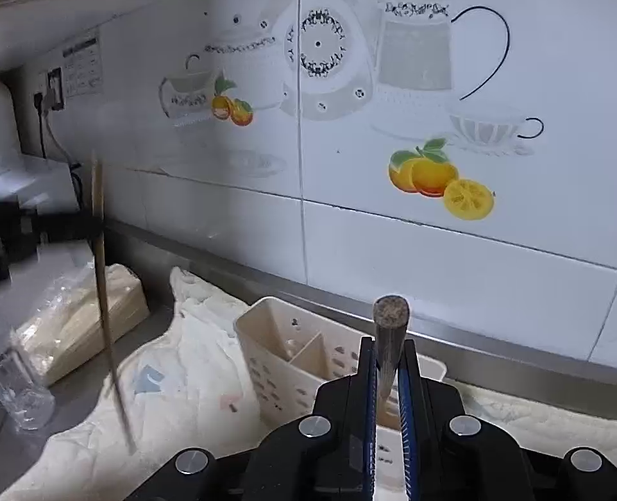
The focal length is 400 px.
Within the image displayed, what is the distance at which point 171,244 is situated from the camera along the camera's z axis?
588mm

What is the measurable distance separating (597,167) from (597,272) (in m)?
0.096

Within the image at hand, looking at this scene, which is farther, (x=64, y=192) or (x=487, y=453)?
(x=64, y=192)

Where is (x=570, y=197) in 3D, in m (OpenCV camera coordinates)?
(0.210, -0.044, 0.267)

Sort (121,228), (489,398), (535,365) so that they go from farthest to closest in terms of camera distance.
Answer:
(121,228) > (489,398) > (535,365)

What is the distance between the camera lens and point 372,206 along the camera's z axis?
379mm

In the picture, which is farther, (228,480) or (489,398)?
(489,398)

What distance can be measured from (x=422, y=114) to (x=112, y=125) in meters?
0.513

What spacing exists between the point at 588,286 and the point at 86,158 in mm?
826

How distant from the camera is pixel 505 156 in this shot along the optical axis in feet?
0.938

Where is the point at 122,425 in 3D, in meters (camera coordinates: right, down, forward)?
(-0.241, 0.212, 0.419)

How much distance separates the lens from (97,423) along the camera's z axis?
0.419 meters

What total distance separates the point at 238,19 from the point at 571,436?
56.5 cm

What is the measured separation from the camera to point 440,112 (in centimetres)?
30.1

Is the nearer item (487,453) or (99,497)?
(487,453)

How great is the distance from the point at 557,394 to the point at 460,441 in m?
0.350

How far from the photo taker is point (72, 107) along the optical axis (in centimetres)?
64.5

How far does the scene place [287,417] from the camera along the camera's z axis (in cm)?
38.4

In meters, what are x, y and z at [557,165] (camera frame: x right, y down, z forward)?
(0.195, -0.069, 0.264)

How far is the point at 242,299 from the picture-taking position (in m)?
0.505

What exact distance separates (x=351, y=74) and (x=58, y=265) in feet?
1.853

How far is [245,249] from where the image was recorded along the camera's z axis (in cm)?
51.4

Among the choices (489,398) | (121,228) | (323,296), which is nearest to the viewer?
(489,398)
